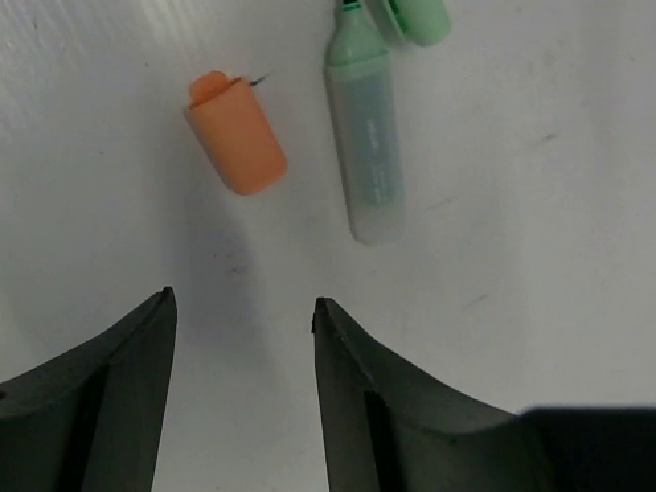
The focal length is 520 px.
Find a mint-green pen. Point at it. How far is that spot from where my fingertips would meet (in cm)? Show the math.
Where the fingertips would meet: at (244, 307), depth ≈ 14.9 cm
Mint-green pen: at (356, 56), depth ≈ 19.1 cm
Forward = object depth - fingertip depth = 19.1 - 14.9 = 4.2 cm
Right of the fingertips ≈ 4.0 cm
Down from the fingertips ≈ -8.8 cm
Total distance = √(forward² + right² + down²) = √(4.2² + 4.0² + (-8.8)²) = 10.5 cm
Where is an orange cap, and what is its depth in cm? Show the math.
Pixel: (230, 122)
Edge pixels: (206, 74), (262, 188)
Size in pixels = √((262 - 206)² + (188 - 74)²) = 127 px
Physical size ≈ 4.7 cm
Distance = focal length · physical size / size in pixels = 520 · 4.7 / 127 = 19.2 cm
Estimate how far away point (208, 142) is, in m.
0.19
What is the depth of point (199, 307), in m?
0.23
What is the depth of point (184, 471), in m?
0.27
